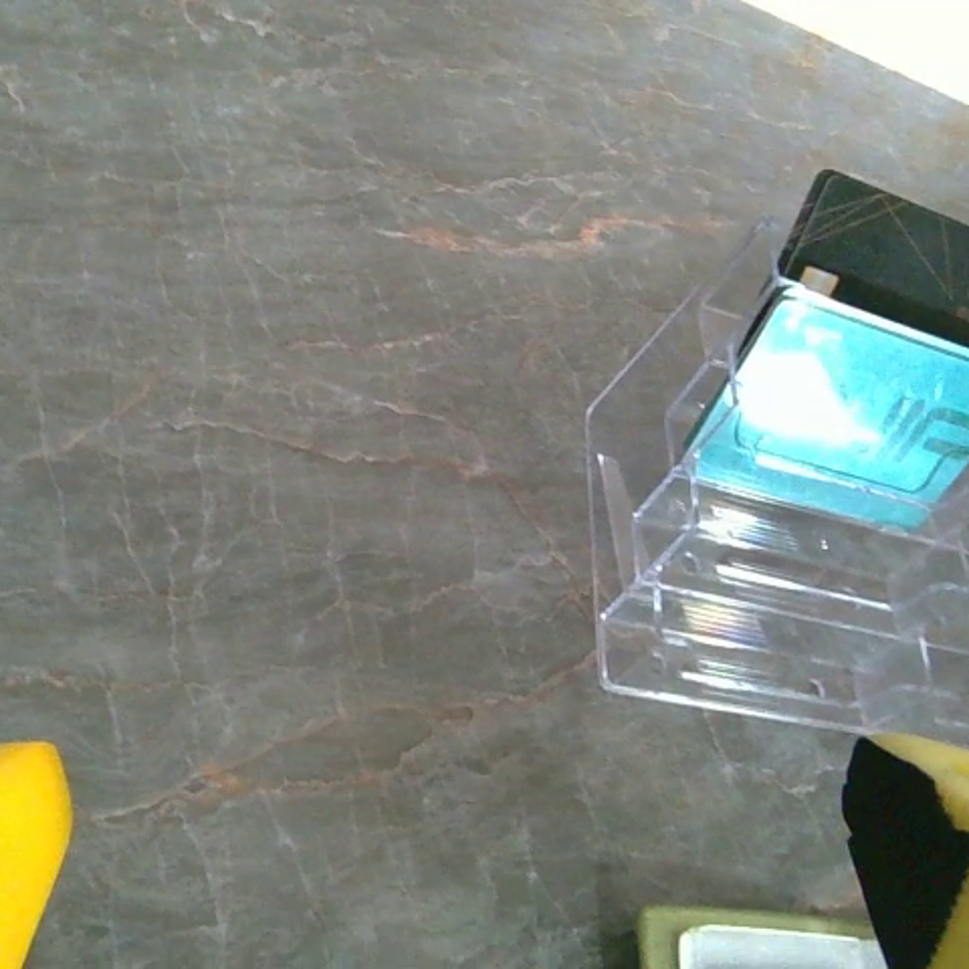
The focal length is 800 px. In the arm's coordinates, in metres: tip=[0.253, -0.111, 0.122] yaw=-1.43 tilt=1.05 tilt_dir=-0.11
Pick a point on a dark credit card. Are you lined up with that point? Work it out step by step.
Dark credit card: at (901, 261)
Spot straight below the gripper: (268, 872)
Gap right in the image ≈ 0.138 m
Gap up in the image ≈ 0.147 m
Image right, in the arm's axes = (cos(yaw), sin(yaw)) = (cos(-1.43), sin(-1.43)) = (0.140, -0.990)
Image up, in the arm's axes = (-sin(yaw), cos(yaw)) = (0.990, 0.140)
Move = gap right × image right + gap up × image up = 0.138 × (0.140, -0.990) + 0.147 × (0.990, 0.140) = (0.165, -0.116) m
Goal = tip + move = (0.253, -0.111) + (0.165, -0.116) = (0.418, -0.227) m
Distance to move = √(0.165² + (-0.116)²) = 0.202 m
Lined up (within 0.02 m)? 0.202 ≥ 0.02, so no
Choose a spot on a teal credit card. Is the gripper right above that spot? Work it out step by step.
Teal credit card: at (850, 414)
Spot straight below the gripper: (268, 872)
Gap right in the image ≈ 0.136 m
Gap up in the image ≈ 0.114 m
Image right, in the arm's axes = (cos(yaw), sin(yaw)) = (cos(-1.43), sin(-1.43)) = (0.140, -0.990)
Image up, in the arm's axes = (-sin(yaw), cos(yaw)) = (0.990, 0.140)
Move = gap right × image right + gap up × image up = 0.136 × (0.140, -0.990) + 0.114 × (0.990, 0.140) = (0.132, -0.119) m
Goal = tip + move = (0.253, -0.111) + (0.132, -0.119) = (0.385, -0.230) m
Distance to move = √(0.132² + (-0.119)²) = 0.178 m
Lined up (within 0.02 m)? 0.178 ≥ 0.02, so no
